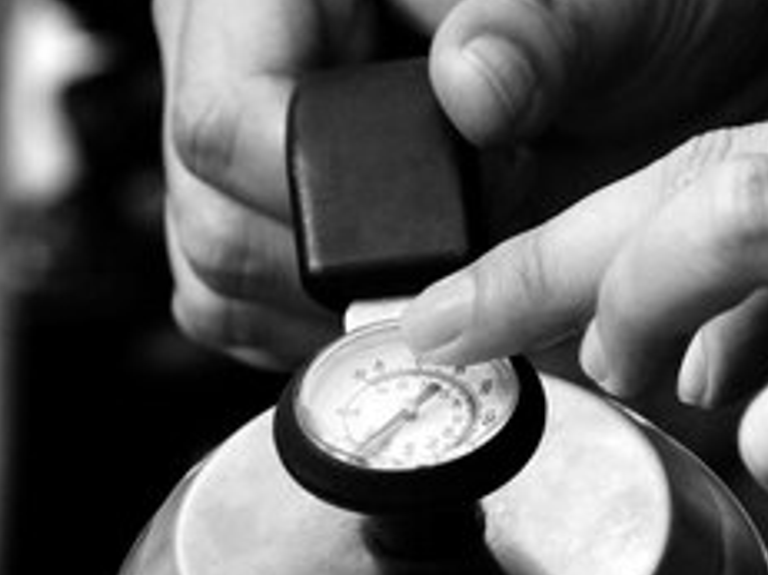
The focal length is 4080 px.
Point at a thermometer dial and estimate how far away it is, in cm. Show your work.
Location: (403, 423)
Opposite edges: (277, 423), (540, 427)
Span in the image = sqrt((540 - 277)^2 + (427 - 423)^2) = 263 px
Actual span ≈ 4.1 cm
Distance = focal length * actual span / span in the image = 4080 * 4.1 / 263 = 63.6 cm
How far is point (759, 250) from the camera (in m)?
0.65
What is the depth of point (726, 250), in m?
0.65
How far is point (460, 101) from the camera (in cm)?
69.1
